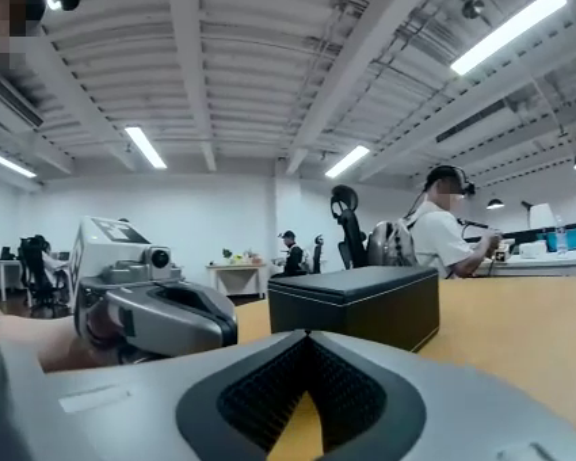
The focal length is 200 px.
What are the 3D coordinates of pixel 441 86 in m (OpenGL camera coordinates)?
(1.723, 1.710, -1.700)

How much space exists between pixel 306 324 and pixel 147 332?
163 millimetres

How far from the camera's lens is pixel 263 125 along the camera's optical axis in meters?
2.931

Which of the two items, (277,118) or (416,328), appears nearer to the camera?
(416,328)

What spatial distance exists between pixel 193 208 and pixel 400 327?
13.059ft

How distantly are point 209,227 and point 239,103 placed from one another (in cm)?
216.4

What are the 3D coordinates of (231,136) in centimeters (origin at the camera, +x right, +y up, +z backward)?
(-95.1, 153.5, -318.3)

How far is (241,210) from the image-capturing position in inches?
151.01

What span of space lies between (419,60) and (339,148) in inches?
79.00

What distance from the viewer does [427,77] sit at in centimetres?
165.9

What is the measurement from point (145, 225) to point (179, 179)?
3.503 ft

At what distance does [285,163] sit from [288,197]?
2.213 ft

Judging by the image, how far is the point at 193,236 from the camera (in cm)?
361.0

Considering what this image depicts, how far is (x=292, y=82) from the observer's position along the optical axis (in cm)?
205.1

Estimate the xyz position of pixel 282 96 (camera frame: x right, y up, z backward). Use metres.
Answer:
(-0.099, 1.665, -2.317)

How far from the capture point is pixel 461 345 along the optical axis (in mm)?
205

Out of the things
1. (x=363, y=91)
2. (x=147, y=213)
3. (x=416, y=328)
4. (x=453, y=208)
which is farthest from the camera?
(x=147, y=213)

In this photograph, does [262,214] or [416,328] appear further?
[262,214]

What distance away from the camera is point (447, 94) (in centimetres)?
178.9

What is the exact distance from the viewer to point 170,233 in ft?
11.657

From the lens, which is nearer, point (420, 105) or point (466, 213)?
point (420, 105)

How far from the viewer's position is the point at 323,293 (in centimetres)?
20.6

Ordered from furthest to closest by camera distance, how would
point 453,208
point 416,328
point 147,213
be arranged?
1. point 147,213
2. point 453,208
3. point 416,328
